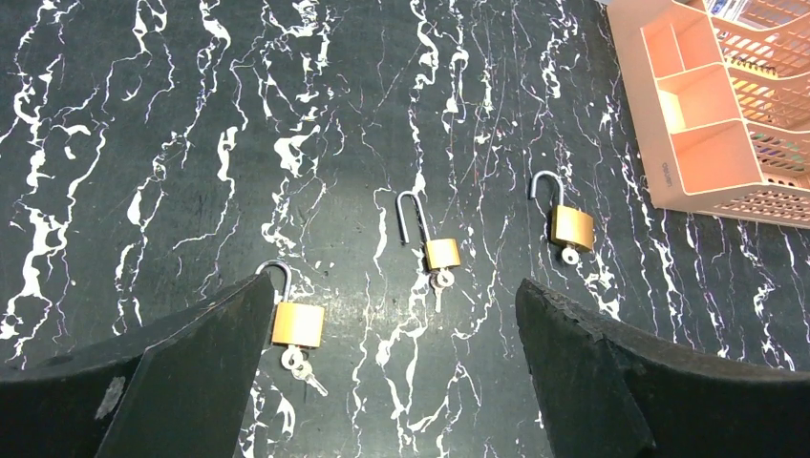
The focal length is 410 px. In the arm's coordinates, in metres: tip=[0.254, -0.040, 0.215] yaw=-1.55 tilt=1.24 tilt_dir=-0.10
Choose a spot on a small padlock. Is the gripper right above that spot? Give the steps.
Small padlock: at (299, 317)
Where the gripper would land: (309, 332)
Error right in the picture ~ -0.009 m
Error up in the picture ~ 0.011 m
Picture right, in the arm's axes = (cos(yaw), sin(yaw)) = (cos(-1.55), sin(-1.55)) = (0.021, -1.000)
Picture up, in the arm's axes = (-sin(yaw), cos(yaw)) = (1.000, 0.021)
Move = error right * picture right + error up * picture up = -0.009 * (0.021, -1.000) + 0.011 * (1.000, 0.021) = (0.011, 0.009) m
New position = tip + move = (0.254, -0.040) + (0.011, 0.009) = (0.265, -0.031) m
Distance to move = sqrt(0.011**2 + 0.009**2) = 0.014 m
Lined up (within 0.02 m)? 0.014 < 0.02, so yes
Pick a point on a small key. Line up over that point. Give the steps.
Small key: at (302, 372)
Where the gripper would land: (309, 332)
Error right in the picture ~ -0.002 m
Error up in the picture ~ -0.029 m
Picture right, in the arm's axes = (cos(yaw), sin(yaw)) = (cos(-1.55), sin(-1.55)) = (0.021, -1.000)
Picture up, in the arm's axes = (-sin(yaw), cos(yaw)) = (1.000, 0.021)
Move = error right * picture right + error up * picture up = -0.002 * (0.021, -1.000) + (-0.029) * (1.000, 0.021) = (-0.029, 0.001) m
New position = tip + move = (0.254, -0.040) + (-0.029, 0.001) = (0.225, -0.039) m
Distance to move = sqrt((-0.029)**2 + 0.001**2) = 0.029 m
Lined up already (within 0.02 m)? 0.029 >= 0.02, so no
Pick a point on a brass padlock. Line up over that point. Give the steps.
Brass padlock: at (572, 221)
Where the gripper would land: (309, 332)
Error right in the picture ~ 0.266 m
Error up in the picture ~ 0.124 m
Picture right, in the arm's axes = (cos(yaw), sin(yaw)) = (cos(-1.55), sin(-1.55)) = (0.021, -1.000)
Picture up, in the arm's axes = (-sin(yaw), cos(yaw)) = (1.000, 0.021)
Move = error right * picture right + error up * picture up = 0.266 * (0.021, -1.000) + 0.124 * (1.000, 0.021) = (0.130, -0.263) m
New position = tip + move = (0.254, -0.040) + (0.130, -0.263) = (0.384, -0.303) m
Distance to move = sqrt(0.130**2 + (-0.263)**2) = 0.293 m
Lined up already (within 0.02 m)? 0.293 >= 0.02, so no
